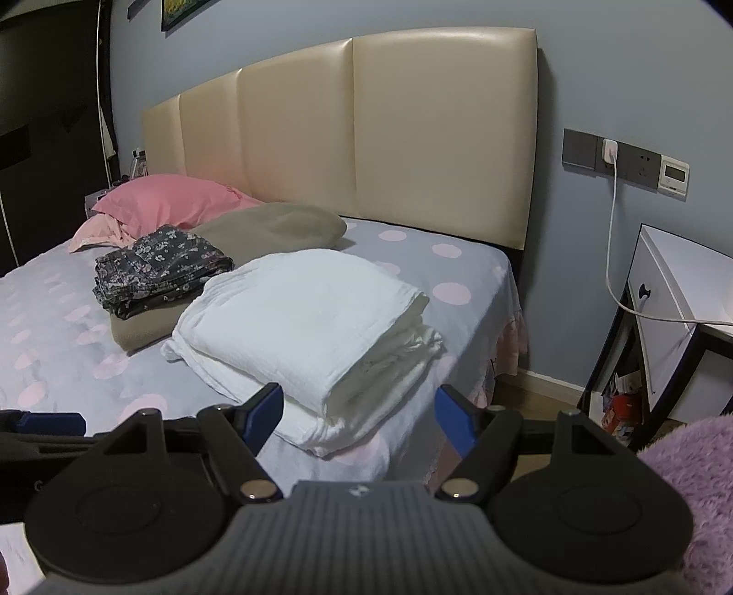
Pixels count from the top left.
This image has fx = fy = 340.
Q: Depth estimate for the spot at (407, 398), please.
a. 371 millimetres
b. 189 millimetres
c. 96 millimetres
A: a.
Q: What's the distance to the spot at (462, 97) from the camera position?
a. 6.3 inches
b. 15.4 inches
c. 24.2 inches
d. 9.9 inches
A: c.
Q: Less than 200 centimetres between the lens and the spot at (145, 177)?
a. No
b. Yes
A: b.
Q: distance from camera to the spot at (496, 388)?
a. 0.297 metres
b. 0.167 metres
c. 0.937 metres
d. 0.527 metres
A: c.
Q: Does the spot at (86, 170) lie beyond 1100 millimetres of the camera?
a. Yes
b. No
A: a.
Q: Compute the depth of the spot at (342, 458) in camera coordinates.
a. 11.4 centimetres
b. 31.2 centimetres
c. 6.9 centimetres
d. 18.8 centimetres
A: b.
